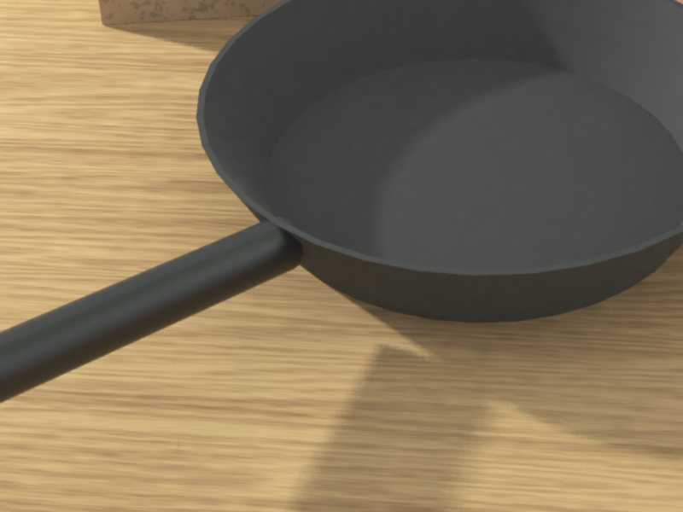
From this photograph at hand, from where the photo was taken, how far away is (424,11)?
0.742 meters

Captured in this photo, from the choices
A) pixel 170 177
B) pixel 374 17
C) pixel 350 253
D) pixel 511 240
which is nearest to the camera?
pixel 350 253

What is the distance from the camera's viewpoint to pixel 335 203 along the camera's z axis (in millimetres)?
661

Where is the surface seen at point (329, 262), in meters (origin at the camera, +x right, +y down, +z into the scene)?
(-0.005, 0.002, 0.588)

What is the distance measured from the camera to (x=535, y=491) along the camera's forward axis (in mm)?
535

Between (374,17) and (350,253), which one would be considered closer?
(350,253)

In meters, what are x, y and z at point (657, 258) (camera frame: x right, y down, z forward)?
(0.123, 0.001, 0.594)

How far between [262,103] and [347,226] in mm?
83

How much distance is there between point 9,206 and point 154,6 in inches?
6.40

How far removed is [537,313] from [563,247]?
4.5 centimetres

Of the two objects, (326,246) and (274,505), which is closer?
(274,505)

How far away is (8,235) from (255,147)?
0.375 feet

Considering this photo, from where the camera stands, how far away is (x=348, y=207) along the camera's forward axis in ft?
2.160

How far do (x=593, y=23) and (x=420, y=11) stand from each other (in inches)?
3.29

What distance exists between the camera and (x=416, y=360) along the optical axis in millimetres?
589

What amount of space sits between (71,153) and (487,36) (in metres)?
0.209

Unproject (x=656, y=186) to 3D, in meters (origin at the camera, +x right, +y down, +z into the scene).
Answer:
(0.136, -0.030, 0.662)

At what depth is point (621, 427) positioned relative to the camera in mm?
557

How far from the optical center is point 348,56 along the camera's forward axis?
73.3 cm

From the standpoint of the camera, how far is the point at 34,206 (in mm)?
674

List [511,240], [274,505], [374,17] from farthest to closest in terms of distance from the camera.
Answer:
[374,17], [511,240], [274,505]

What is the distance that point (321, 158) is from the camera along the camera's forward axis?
2.255 ft
